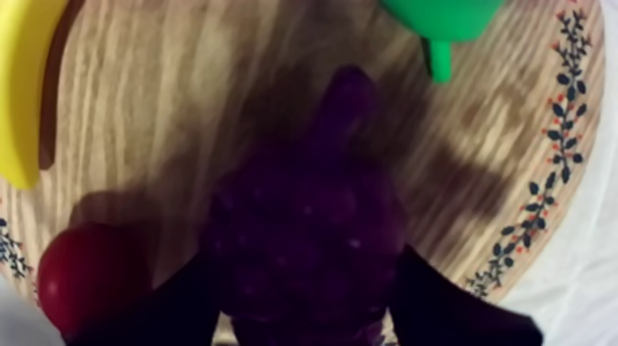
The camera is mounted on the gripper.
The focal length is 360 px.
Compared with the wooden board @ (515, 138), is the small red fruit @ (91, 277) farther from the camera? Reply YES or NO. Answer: NO.
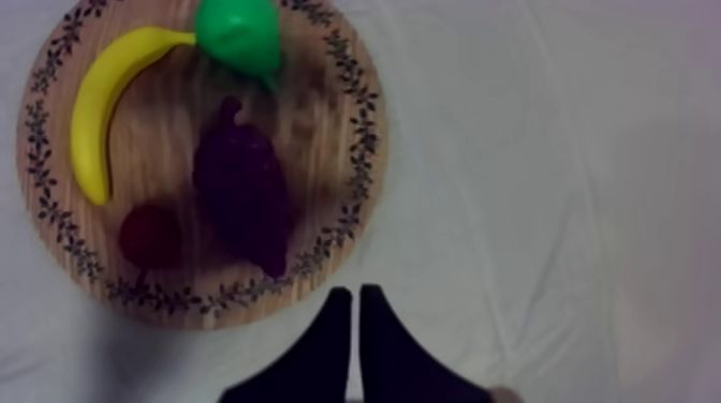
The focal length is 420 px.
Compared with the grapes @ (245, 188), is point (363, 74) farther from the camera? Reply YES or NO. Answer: YES.
